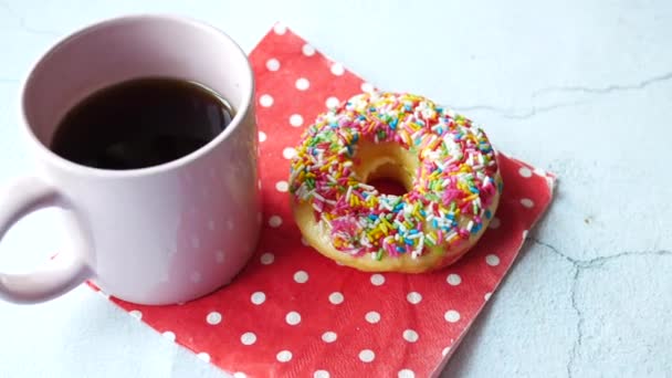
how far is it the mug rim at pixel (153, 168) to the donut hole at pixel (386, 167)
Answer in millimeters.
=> That's roughly 129 mm.
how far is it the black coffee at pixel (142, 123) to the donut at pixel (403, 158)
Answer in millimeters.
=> That's roughly 112 mm.
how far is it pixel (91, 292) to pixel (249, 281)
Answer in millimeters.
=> That's roughly 63 mm.
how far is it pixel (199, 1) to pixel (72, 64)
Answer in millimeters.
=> That's roughly 173 mm.
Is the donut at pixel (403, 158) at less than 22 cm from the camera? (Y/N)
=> N
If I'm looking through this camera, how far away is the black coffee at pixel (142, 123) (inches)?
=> It's 19.0 in away.
